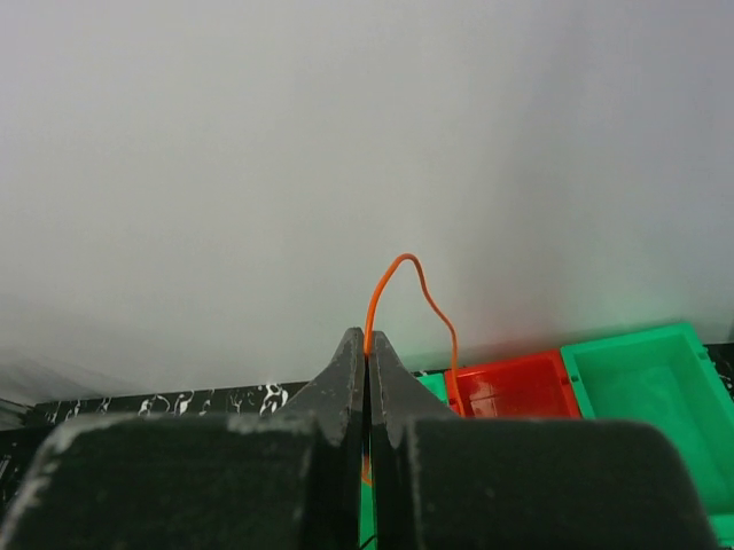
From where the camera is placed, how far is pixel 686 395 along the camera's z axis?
446 mm

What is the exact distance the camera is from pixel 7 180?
1.035 feet

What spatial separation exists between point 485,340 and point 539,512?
482mm

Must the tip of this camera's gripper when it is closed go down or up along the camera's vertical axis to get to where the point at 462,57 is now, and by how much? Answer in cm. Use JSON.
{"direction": "up", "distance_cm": 13.3}

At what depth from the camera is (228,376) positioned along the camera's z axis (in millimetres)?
637

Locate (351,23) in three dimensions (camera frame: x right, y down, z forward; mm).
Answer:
(-10, -127, 220)

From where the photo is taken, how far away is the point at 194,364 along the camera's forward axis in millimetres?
603

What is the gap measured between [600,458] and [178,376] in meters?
0.695

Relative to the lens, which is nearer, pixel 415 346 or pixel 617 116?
pixel 617 116

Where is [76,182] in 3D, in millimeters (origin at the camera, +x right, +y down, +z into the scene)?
(-209, -69, 315)

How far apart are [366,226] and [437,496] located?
31.6cm

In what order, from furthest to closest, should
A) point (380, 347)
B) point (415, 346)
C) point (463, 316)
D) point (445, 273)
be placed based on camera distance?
point (415, 346), point (463, 316), point (445, 273), point (380, 347)

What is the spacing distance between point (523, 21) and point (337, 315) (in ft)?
1.038

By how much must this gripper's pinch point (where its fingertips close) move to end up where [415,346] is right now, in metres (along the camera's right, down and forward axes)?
(0.052, 0.057, 0.367)

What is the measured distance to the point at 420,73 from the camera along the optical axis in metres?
0.236

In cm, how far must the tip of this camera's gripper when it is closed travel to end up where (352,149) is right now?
16.5

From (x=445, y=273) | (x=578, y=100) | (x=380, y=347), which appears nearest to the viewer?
(x=380, y=347)

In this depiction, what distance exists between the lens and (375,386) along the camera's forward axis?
3.73 inches

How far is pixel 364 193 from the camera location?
31.2 centimetres

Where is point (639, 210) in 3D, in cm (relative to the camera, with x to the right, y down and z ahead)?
(18.8, -4.9, 31.2)

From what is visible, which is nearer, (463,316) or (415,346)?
(463,316)

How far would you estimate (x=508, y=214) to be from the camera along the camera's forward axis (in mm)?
323

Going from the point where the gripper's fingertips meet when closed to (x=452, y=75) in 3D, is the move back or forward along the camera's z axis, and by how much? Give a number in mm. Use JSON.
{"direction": "forward", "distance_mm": 87}

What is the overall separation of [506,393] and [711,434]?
18.9 cm

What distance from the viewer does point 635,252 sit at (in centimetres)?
35.2

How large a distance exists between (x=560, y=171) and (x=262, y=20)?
19.7 cm

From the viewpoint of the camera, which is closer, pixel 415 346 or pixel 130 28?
pixel 130 28
